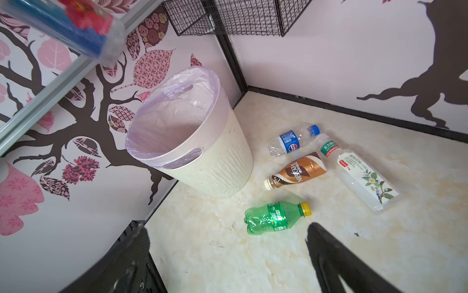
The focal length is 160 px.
Centering the tool tip on the blue label at (290, 139) calls for a sideways translation of 19.1 centimetres to the right.
The approach depth from the fingertips to the green bottle at (275, 217) is about 20.7 centimetres.
The left/right displacement of the green bottle at (275, 217) relative to the tool tip is 11.8 centimetres to the right.
The approach-axis offset between the TCP and the brown Nescafe bottle at (306, 168) is 28.1 centimetres.
